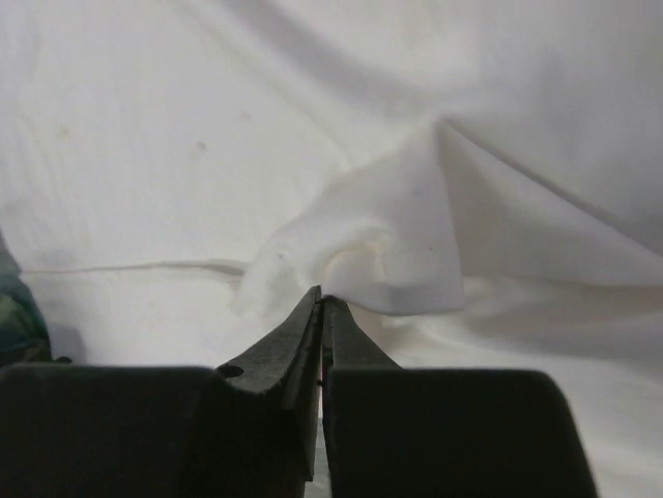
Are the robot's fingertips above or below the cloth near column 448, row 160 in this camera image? Below.
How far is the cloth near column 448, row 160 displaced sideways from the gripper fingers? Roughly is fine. 44 millimeters right.
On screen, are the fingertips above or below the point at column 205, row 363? Above.
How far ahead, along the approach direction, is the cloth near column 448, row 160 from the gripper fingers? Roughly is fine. 38 millimeters.
